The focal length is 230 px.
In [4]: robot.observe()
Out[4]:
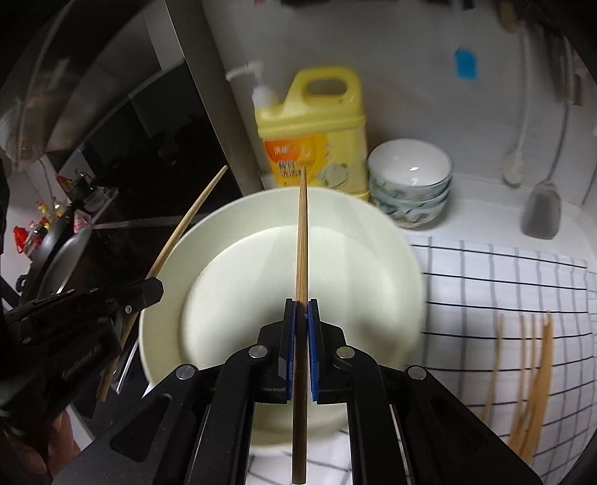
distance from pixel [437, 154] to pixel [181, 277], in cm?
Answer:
~38.5cm
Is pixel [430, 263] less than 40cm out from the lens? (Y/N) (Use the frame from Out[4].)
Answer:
Y
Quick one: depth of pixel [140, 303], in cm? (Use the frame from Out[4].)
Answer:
~12.3cm
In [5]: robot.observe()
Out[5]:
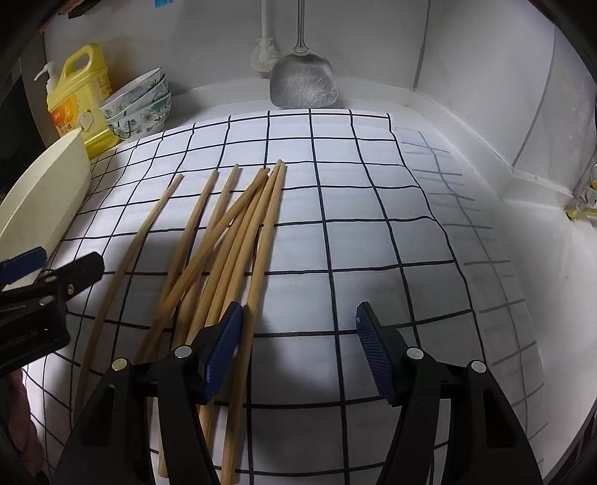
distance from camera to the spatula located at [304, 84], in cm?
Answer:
~24.9cm
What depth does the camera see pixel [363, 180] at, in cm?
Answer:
~18.9cm
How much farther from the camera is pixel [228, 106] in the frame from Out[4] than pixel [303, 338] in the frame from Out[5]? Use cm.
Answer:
18.4cm
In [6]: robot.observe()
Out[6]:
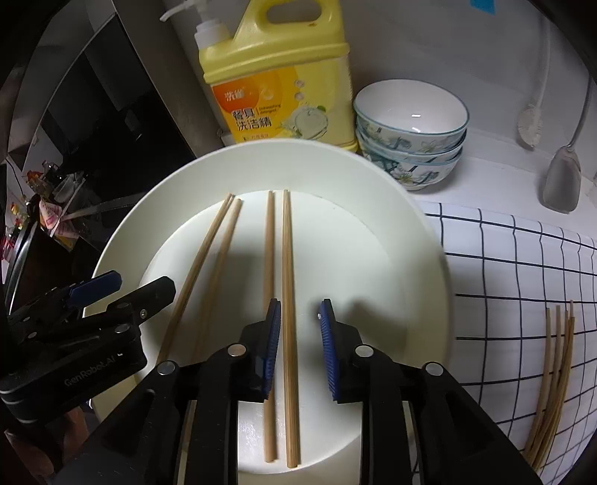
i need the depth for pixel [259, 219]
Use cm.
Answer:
~21.8cm
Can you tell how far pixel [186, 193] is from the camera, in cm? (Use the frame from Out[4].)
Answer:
~39.7cm
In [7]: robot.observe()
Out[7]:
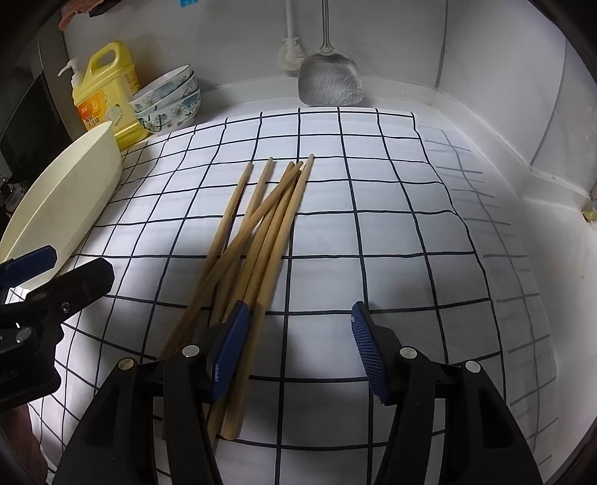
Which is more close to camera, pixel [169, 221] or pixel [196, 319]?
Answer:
Pixel [196, 319]
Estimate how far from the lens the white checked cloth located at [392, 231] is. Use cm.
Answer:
~15.8cm
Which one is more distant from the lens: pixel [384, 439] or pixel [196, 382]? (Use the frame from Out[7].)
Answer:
Pixel [384, 439]
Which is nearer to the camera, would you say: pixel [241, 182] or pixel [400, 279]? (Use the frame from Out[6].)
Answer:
Pixel [400, 279]
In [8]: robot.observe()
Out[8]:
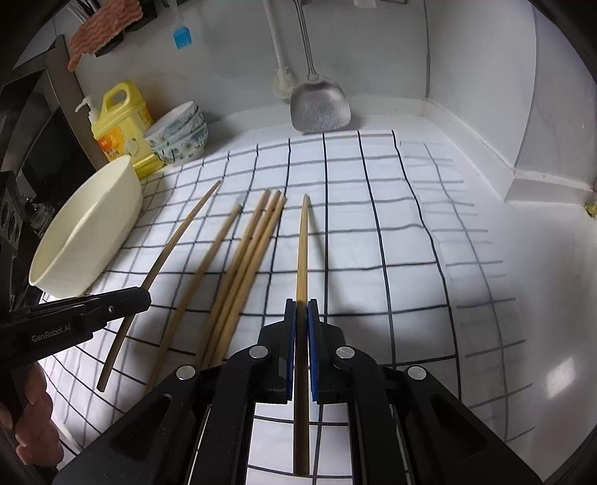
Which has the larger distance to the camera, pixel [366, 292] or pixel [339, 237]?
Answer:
Pixel [339, 237]
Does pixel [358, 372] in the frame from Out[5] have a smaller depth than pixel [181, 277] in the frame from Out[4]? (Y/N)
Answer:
Y
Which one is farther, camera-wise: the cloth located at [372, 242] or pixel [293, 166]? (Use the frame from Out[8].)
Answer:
Pixel [293, 166]
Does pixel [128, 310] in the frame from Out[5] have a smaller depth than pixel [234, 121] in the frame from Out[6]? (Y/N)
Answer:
Y
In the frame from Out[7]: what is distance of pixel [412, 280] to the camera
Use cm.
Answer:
~13.6cm
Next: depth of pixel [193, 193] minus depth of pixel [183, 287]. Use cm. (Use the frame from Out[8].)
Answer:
~9.5cm
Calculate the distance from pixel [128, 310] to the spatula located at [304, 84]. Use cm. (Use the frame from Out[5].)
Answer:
~32.2cm
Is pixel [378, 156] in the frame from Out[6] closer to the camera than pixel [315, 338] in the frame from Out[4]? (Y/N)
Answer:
N
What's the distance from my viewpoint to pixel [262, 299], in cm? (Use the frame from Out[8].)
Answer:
~18.1cm
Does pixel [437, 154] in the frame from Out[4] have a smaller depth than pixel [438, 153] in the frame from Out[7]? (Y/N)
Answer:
N
